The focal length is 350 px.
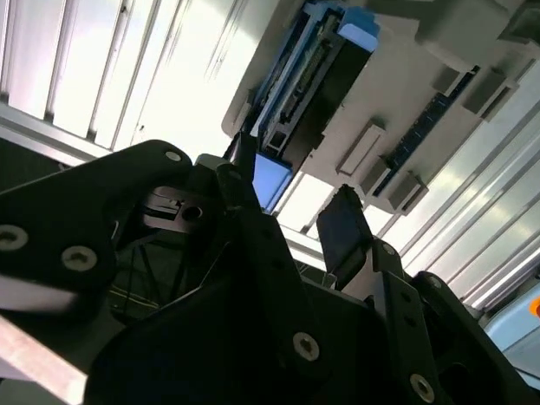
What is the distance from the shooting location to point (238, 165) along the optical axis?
127 mm

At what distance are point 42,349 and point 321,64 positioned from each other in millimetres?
138

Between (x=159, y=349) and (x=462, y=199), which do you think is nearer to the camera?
(x=159, y=349)

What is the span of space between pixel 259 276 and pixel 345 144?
0.270 meters

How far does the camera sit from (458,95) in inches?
10.77

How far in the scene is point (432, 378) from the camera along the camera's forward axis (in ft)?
0.234

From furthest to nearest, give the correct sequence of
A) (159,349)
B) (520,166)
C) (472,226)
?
(472,226) → (520,166) → (159,349)

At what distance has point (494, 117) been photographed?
1.046ft

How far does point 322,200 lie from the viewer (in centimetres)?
36.8

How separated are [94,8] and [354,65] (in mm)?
237

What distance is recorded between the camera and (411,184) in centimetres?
33.0

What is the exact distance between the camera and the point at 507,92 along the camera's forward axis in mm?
277

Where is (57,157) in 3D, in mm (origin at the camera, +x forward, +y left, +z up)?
(338, 211, 45)

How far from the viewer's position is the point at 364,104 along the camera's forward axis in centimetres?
30.4

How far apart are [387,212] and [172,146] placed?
1.028ft

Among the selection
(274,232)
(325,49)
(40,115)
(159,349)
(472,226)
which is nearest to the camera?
(159,349)

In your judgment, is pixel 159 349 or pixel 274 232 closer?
pixel 159 349

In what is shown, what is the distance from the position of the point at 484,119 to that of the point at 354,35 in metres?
0.216

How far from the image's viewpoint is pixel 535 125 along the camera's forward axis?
12.71 inches

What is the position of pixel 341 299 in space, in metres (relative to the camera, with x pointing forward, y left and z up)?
(0.091, -0.019, -0.026)

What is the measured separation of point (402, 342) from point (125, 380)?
57 mm

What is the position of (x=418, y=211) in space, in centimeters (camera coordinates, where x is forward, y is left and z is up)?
(37.5, -16.2, -0.9)

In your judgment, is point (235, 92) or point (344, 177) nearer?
point (235, 92)
